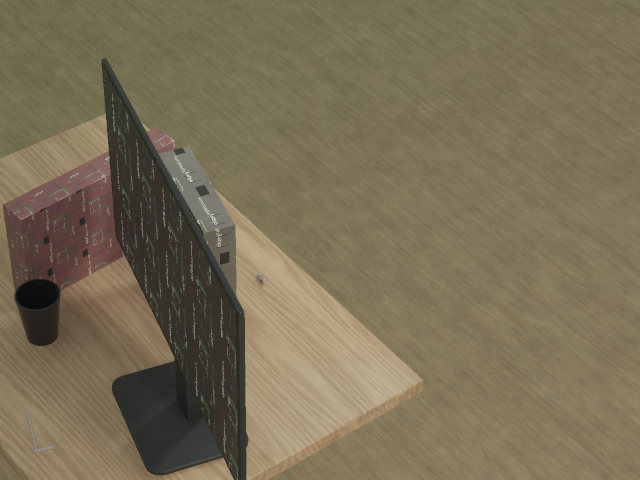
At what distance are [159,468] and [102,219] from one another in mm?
495

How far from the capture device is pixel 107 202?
2823 mm

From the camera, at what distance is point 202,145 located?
447.9 centimetres

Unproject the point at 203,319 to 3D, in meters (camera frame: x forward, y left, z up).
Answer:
(2.306, 0.163, -0.111)

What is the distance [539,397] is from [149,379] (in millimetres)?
1378

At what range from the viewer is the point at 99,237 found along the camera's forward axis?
285.7 centimetres

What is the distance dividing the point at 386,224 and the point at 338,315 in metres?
1.441

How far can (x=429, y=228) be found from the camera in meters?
4.249

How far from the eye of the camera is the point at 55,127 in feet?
14.838

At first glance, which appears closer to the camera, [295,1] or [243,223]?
[243,223]

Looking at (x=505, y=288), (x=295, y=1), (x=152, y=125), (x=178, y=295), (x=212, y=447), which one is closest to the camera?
(x=178, y=295)

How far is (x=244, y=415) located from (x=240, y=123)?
7.793 feet

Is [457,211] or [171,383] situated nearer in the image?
[171,383]

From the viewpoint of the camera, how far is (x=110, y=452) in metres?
2.594

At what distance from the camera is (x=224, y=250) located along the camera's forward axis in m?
2.607

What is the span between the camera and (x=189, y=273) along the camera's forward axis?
2317mm

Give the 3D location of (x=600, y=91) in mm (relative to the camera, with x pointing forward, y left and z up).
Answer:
(4700, -799, 423)
